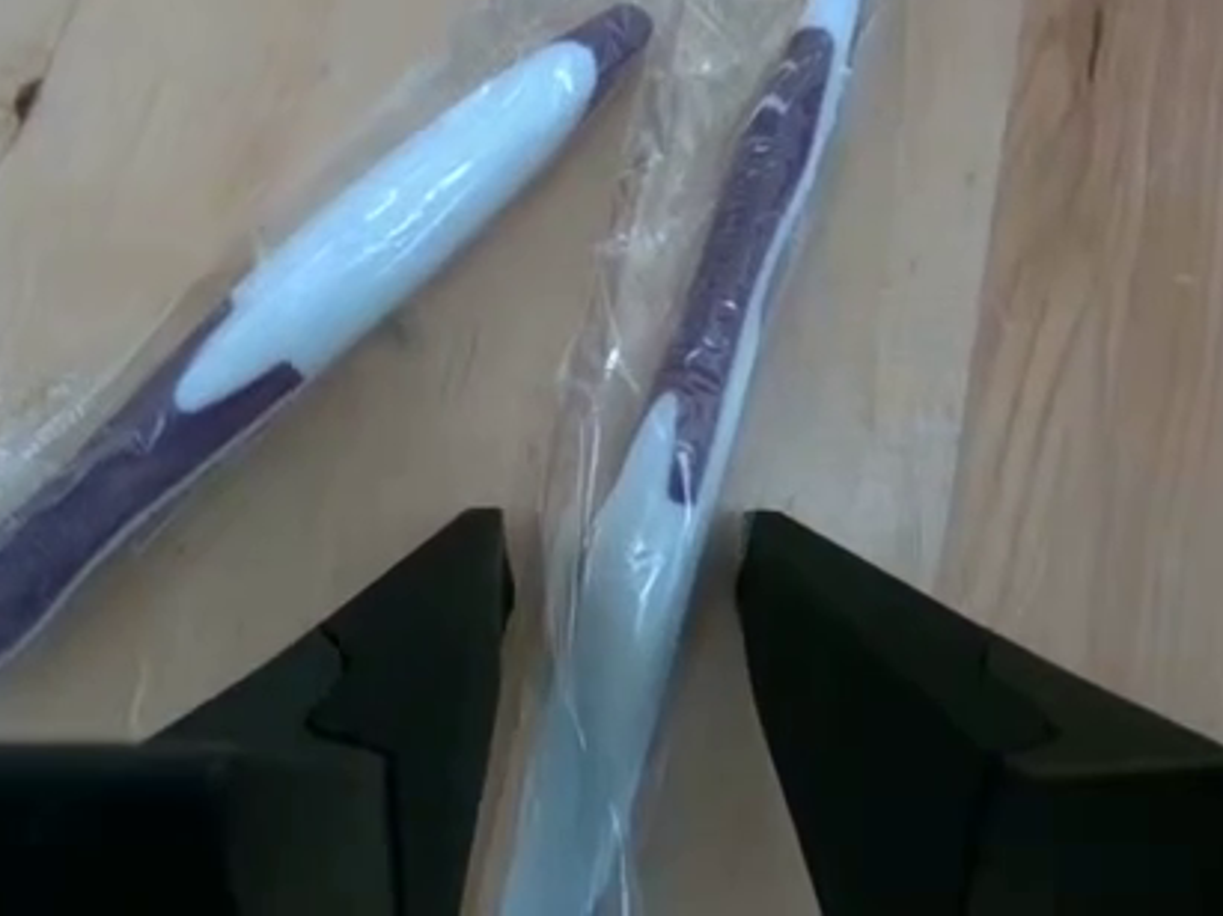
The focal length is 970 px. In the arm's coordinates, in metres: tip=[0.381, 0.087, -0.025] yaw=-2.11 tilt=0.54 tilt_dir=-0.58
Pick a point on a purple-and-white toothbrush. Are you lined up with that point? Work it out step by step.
Purple-and-white toothbrush: pixel (733, 292)
Where the gripper would land: (621, 549)
Gap right in the image ≈ 0.009 m
Gap up in the image ≈ 0.025 m
Image right, in the arm's axes = (cos(yaw), sin(yaw)) = (cos(-2.11), sin(-2.11)) = (-0.513, -0.858)
Image up, in the arm's axes = (-sin(yaw), cos(yaw)) = (0.858, -0.513)
Move = gap right × image right + gap up × image up = 0.009 × (-0.513, -0.858) + 0.025 × (0.858, -0.513) = (0.017, -0.021) m
New position = tip + move = (0.381, 0.087) + (0.017, -0.021) = (0.398, 0.066) m
Distance to move = √(0.017² + (-0.021)²) = 0.027 m
Lined up (within 0.02 m)? 0.027 ≥ 0.02, so no
